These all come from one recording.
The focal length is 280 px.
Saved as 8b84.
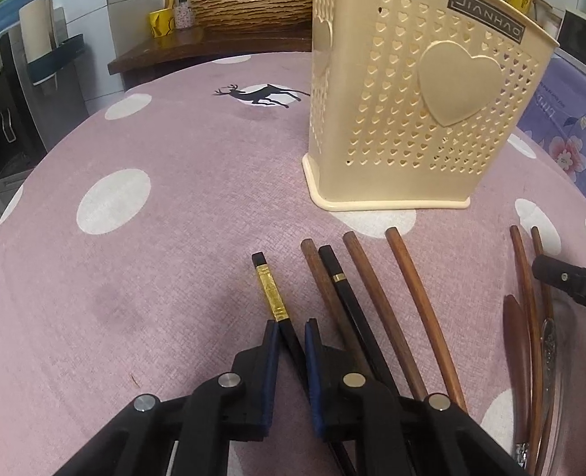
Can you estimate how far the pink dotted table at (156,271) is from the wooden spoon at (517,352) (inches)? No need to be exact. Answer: 9
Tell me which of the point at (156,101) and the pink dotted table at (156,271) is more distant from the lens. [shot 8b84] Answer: point at (156,101)
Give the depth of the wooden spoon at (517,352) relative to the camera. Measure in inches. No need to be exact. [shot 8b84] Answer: 4
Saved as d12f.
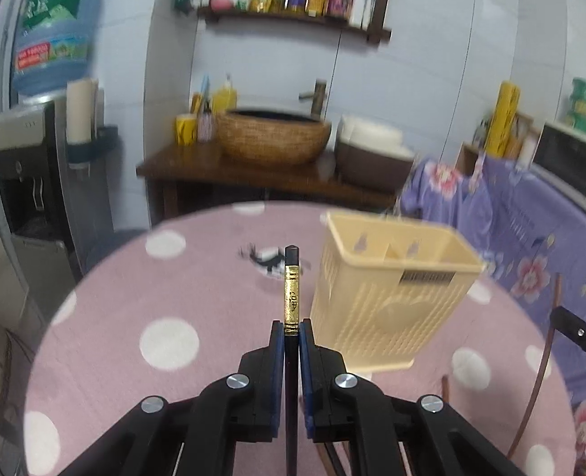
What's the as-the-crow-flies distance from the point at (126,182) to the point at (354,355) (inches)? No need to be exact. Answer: 35
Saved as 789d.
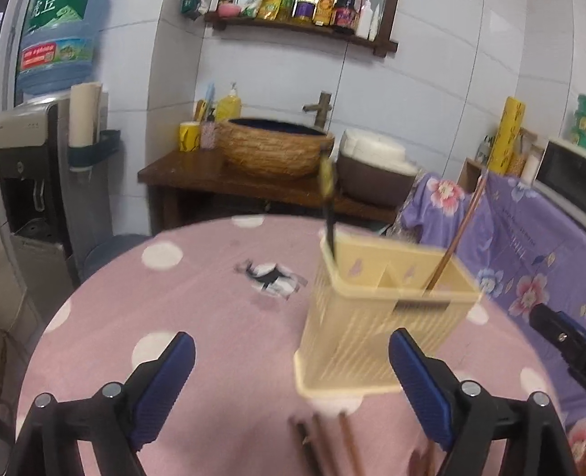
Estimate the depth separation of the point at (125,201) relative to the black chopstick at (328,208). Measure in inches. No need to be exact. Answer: 24
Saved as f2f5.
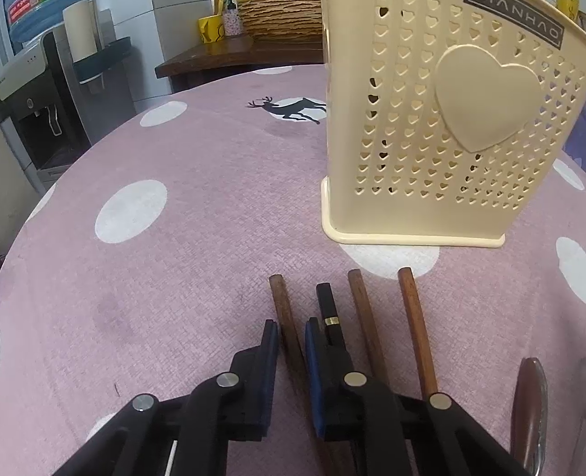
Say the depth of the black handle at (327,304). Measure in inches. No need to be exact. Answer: 5
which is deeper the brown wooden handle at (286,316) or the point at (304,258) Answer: point at (304,258)
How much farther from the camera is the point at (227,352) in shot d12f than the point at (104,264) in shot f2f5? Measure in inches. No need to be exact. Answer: 4
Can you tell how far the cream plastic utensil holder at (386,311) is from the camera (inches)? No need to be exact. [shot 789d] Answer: 8
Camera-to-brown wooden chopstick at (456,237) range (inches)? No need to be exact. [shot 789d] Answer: 9
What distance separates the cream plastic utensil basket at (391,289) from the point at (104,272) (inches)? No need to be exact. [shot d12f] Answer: 15
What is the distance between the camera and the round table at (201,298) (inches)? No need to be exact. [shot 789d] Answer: 14
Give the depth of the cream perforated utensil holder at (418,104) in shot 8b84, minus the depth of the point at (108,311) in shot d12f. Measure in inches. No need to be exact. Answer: -6
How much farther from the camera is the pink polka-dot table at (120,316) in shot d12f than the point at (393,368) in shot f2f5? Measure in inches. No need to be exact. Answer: 7
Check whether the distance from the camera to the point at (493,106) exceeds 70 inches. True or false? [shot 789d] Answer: False.
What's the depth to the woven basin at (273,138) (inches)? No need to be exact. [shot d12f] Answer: 29
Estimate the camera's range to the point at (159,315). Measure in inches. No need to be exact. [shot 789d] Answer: 12
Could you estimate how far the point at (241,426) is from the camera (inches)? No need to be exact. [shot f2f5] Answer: 2
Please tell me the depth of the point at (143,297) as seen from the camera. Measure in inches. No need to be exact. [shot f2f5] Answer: 6
